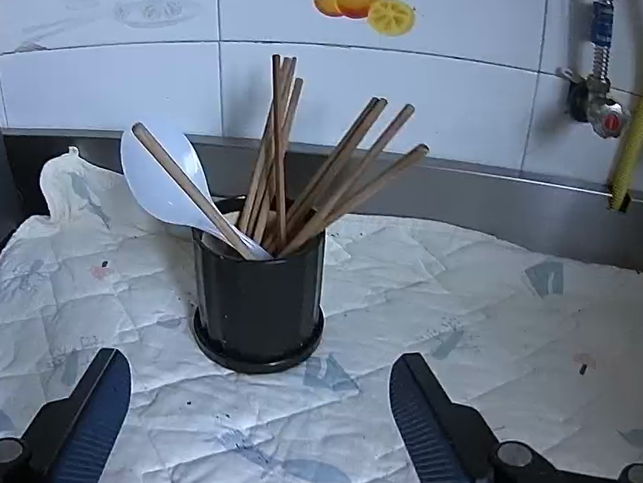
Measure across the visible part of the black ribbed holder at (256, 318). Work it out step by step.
True span ≈ 9.4 cm
Edges: (198, 301), (319, 303)
Span in the image = sqrt((319 - 198)^2 + (303 - 301)^2) = 121 px
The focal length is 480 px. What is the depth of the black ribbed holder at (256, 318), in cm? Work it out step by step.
Depth = focal length * true span / span in the image = 480 * 9.4 / 121 = 37.3 cm
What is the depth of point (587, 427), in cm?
28.7
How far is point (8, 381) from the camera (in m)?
0.35
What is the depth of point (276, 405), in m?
0.34
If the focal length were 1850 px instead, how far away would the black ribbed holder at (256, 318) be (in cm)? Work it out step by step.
Depth = focal length * true span / span in the image = 1850 * 9.4 / 121 = 143.7 cm
